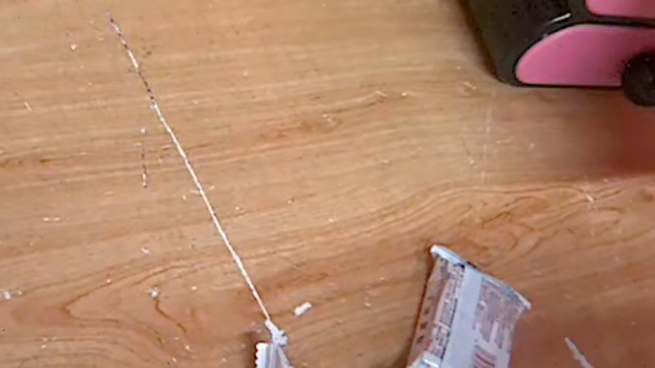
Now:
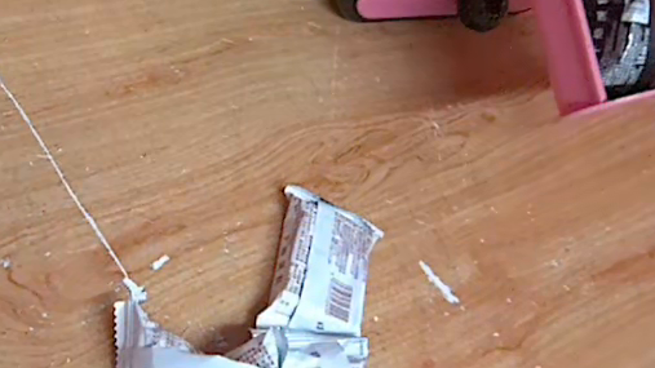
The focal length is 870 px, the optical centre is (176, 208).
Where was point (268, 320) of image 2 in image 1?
out of view
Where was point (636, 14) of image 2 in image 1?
out of view
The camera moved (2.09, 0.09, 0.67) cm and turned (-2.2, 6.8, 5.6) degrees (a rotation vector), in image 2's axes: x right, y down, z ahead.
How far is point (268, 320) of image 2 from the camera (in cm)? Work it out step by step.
In image 1: out of view, so can't triangulate
Depth: about 39.8 cm
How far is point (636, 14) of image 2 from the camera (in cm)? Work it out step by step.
In image 1: out of view, so can't triangulate
Depth: about 41.2 cm
